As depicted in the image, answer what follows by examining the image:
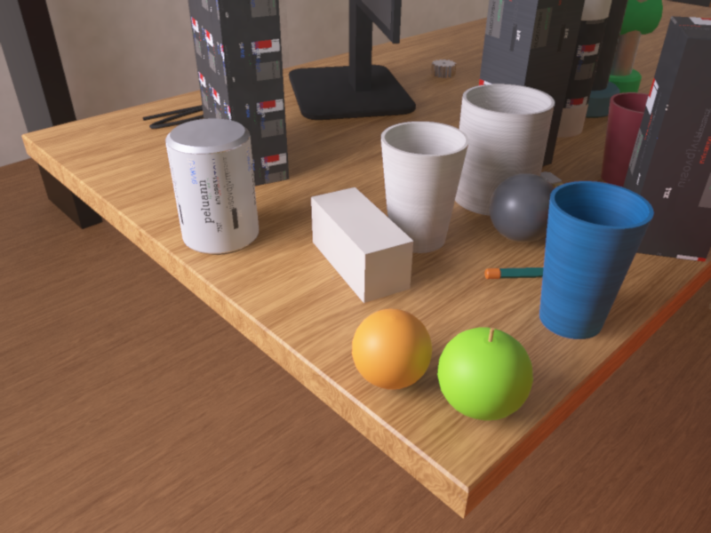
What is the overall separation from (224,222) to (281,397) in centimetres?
117.8

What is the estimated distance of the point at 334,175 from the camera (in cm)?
73.2

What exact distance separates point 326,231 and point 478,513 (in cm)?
105.3

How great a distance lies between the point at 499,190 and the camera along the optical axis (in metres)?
0.59

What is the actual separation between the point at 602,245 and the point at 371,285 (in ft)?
0.61

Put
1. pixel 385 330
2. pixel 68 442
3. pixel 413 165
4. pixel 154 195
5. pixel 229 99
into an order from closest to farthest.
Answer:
pixel 385 330 → pixel 413 165 → pixel 229 99 → pixel 154 195 → pixel 68 442

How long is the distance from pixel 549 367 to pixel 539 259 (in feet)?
0.49

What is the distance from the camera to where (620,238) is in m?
0.43

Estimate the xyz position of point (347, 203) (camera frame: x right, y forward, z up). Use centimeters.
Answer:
(-0.8, 57.1, 5.8)

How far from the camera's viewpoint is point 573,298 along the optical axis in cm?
46.8

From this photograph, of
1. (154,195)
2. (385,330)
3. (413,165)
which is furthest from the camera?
(154,195)

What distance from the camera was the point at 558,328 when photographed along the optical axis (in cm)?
49.3

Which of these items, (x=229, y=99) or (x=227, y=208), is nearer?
(x=227, y=208)

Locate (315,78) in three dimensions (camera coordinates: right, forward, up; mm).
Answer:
(-64, 1000, 304)

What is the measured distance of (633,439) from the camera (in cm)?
156.6

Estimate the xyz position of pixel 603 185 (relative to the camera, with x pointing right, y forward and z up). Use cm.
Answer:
(19.1, 47.7, 6.3)

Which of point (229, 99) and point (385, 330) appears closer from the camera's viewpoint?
point (385, 330)

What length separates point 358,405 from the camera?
0.44 m

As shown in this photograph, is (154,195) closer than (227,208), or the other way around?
(227,208)

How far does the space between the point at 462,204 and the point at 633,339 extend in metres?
0.24

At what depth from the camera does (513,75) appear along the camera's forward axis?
2.233ft

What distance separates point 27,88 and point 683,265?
7.467 ft

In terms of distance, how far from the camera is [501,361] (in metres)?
0.39
